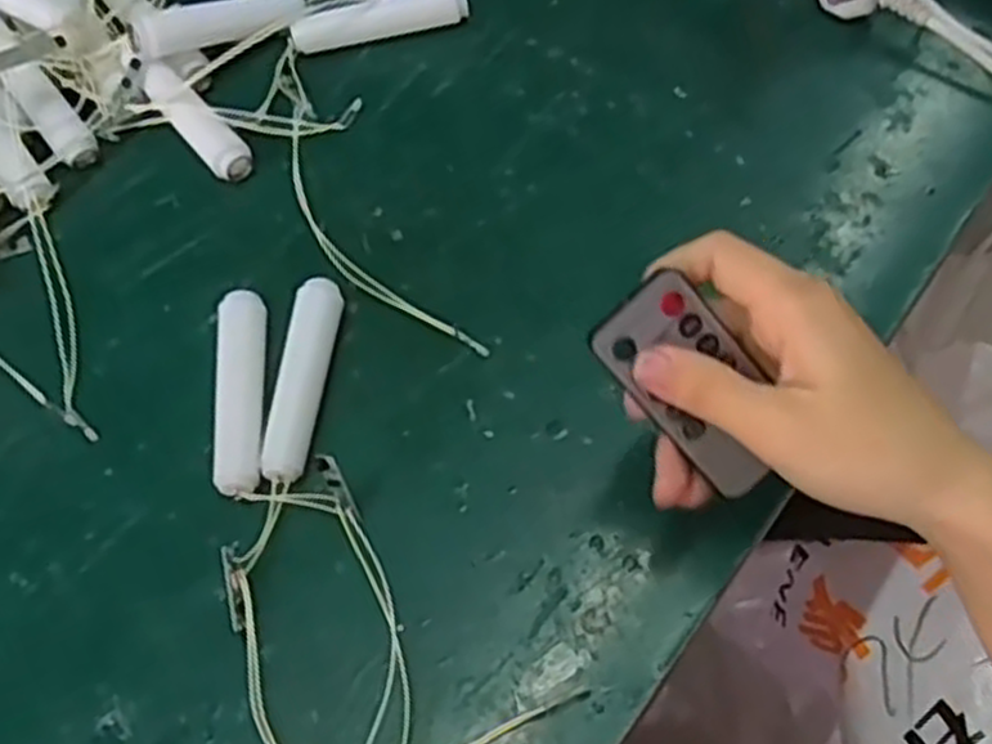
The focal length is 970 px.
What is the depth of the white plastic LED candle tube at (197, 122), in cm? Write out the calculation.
Endpoints: (145, 70), (248, 177)
Actual span ≈ 7.1 cm
Span in the image = √((248 - 145)² + (177 - 70)²) = 149 px
Distance from the camera = focal length · actual span / span in the image = 970 · 7.1 / 149 = 46.2 cm
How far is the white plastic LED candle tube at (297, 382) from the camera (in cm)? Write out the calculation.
Endpoints: (325, 279), (276, 485)
Actual span ≈ 8.8 cm
Span in the image = √((325 - 276)² + (485 - 279)²) = 212 px
Distance from the camera = focal length · actual span / span in the image = 970 · 8.8 / 212 = 40.3 cm
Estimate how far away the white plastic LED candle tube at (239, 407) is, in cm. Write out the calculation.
Endpoints: (243, 289), (235, 498)
Actual span ≈ 8.7 cm
Span in the image = √((243 - 235)² + (498 - 289)²) = 209 px
Distance from the camera = focal length · actual span / span in the image = 970 · 8.7 / 209 = 40.4 cm
